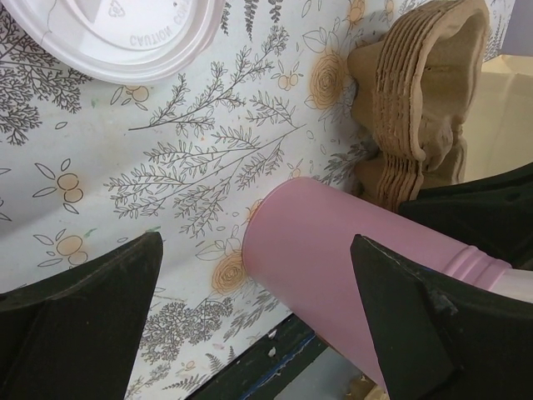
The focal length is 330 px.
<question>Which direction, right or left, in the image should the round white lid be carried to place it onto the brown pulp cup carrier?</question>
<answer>right</answer>
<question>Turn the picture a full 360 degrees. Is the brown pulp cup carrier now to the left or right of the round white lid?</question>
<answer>right</answer>
